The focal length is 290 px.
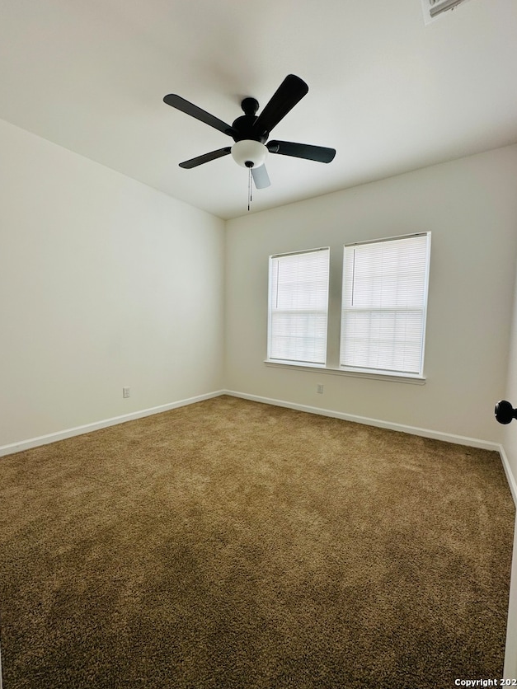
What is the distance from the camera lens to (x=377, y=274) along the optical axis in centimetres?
333

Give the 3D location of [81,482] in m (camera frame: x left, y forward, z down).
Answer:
(1.28, 2.12, 1.00)

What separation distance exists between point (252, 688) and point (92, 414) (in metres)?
2.80

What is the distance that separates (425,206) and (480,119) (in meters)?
0.79

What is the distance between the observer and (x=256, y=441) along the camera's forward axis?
113 inches

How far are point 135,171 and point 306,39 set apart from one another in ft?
7.12

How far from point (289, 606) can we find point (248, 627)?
189 millimetres

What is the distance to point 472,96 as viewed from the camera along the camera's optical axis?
1.99 meters

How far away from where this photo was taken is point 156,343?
3.71 m

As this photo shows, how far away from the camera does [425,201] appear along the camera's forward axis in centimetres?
295

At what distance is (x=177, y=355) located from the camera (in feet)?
13.1

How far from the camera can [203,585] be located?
4.23 ft

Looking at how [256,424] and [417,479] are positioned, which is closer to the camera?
[417,479]

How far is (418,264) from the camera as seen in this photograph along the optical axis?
3.07 meters

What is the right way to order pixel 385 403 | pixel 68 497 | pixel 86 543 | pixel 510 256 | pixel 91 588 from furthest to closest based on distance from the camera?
1. pixel 385 403
2. pixel 510 256
3. pixel 68 497
4. pixel 86 543
5. pixel 91 588

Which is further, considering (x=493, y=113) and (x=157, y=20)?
(x=493, y=113)

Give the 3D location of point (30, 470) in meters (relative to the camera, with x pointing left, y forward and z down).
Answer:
(1.77, 2.28, 0.98)

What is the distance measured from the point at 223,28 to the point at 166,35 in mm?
323

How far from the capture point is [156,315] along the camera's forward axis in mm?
3687

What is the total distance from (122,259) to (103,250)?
0.22 meters

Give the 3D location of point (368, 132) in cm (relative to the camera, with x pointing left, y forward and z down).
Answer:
(-91, 241, -174)

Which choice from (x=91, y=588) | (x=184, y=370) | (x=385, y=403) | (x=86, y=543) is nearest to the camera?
(x=91, y=588)

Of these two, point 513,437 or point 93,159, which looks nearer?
point 513,437
